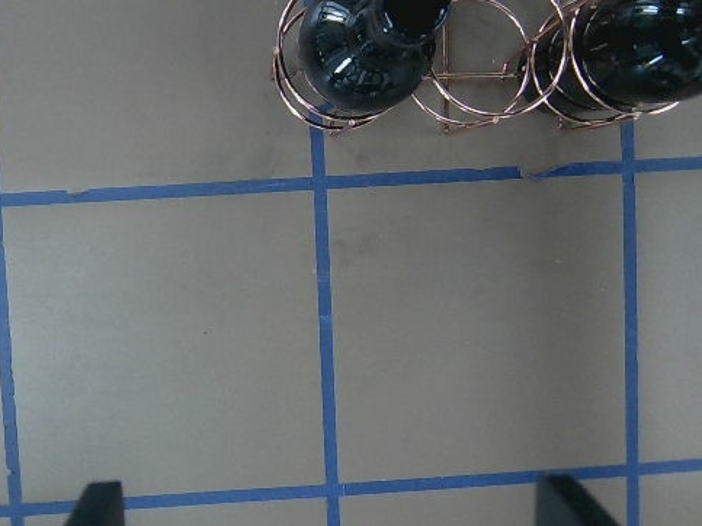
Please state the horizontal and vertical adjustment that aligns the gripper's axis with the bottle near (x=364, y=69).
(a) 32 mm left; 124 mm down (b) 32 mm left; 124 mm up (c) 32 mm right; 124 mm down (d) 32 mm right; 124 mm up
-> d
